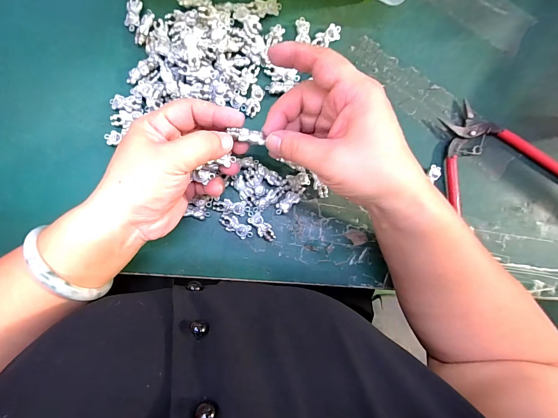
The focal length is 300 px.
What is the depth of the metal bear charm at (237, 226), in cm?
28.4
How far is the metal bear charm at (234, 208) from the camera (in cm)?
28.2
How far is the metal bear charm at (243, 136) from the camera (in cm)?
22.8
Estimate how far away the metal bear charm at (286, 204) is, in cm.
28.6
